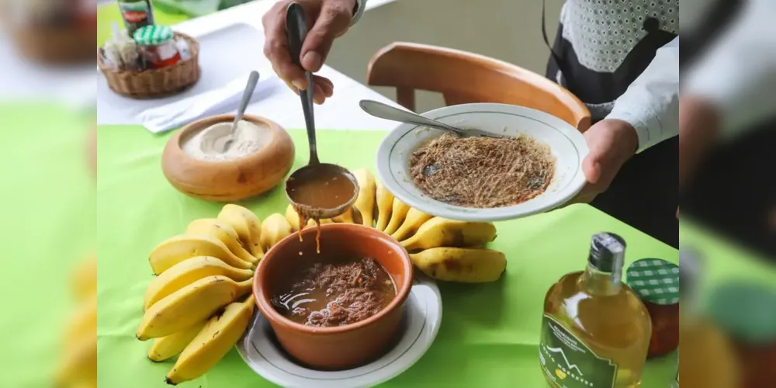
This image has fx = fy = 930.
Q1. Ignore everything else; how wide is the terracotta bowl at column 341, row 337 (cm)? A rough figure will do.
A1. I'd put it at 15 cm.

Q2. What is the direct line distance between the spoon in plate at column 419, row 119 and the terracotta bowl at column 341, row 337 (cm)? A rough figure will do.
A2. Estimated: 30 cm.

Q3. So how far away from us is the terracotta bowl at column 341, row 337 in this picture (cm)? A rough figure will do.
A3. Approximately 88 cm.

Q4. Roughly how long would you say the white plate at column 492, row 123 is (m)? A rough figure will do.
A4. About 0.23 m.

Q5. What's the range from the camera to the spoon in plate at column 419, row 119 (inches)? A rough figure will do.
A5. Maybe 42 in.

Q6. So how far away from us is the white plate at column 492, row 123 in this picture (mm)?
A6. Roughly 1092 mm.

